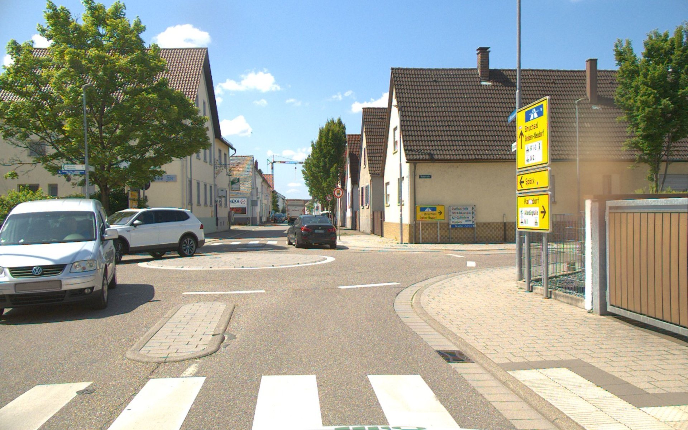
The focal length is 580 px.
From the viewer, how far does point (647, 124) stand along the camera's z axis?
25271 mm

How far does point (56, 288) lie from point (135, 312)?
46.5 inches

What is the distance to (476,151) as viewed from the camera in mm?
28067

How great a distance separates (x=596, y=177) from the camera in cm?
2861

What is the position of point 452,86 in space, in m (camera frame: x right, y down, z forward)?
(5.52, -6.39, 31.02)

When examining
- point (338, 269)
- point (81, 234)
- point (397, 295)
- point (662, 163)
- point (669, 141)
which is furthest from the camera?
point (662, 163)

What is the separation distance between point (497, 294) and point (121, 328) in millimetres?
6271

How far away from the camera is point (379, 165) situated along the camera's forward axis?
41.9 meters

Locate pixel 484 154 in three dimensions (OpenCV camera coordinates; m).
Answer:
(6.52, -2.62, 28.04)

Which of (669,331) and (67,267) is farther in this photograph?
(67,267)

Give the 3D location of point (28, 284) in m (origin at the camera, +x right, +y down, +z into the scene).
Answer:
(-4.79, 1.04, 8.61)

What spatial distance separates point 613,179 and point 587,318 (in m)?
23.0

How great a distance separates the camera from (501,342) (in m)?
6.72

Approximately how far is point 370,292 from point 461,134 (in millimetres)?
19242

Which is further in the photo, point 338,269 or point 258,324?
point 338,269

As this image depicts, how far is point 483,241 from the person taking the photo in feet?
91.4

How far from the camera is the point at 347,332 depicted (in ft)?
24.0

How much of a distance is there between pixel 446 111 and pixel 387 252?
1106 cm

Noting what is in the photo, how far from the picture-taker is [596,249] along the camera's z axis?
338 inches

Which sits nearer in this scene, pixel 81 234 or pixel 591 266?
pixel 591 266

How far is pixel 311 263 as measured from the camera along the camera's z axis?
16408 millimetres

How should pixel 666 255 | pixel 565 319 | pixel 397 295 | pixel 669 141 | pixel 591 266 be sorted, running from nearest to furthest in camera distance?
pixel 666 255
pixel 565 319
pixel 591 266
pixel 397 295
pixel 669 141

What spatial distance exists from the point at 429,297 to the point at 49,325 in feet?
19.8
